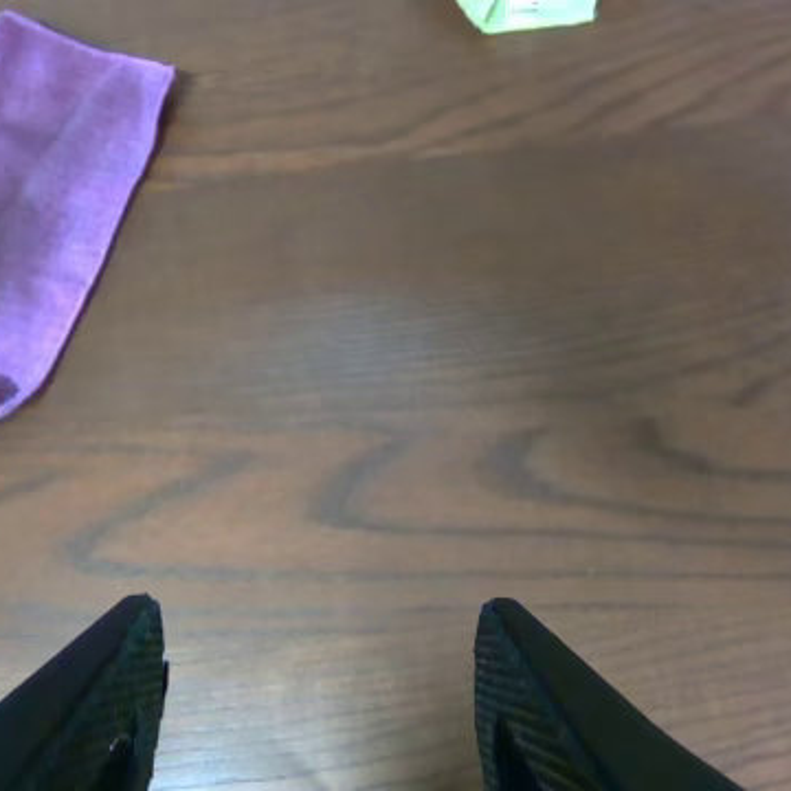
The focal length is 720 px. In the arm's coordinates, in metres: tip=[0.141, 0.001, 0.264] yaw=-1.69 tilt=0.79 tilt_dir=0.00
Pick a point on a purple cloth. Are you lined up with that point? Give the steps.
Purple cloth: at (1, 194)
Where the gripper would land, going straight down: (381, 656)
Error right in the image ≈ -0.240 m
Error up in the image ≈ 0.277 m
Image right, in the arm's axes = (cos(yaw), sin(yaw)) = (cos(-1.69), sin(-1.69)) = (-0.119, -0.993)
Image up, in the arm's axes = (-sin(yaw), cos(yaw)) = (0.993, -0.119)
Move = error right · image right + error up · image up = -0.240 · (-0.119, -0.993) + 0.277 · (0.993, -0.119) = (0.304, 0.205) m
Goal = tip + move = (0.141, 0.001) + (0.304, 0.205) = (0.445, 0.206) m
Distance to move = √(0.304² + 0.205²) = 0.367 m
Lined up (within 0.02 m)? 0.367 ≥ 0.02, so no
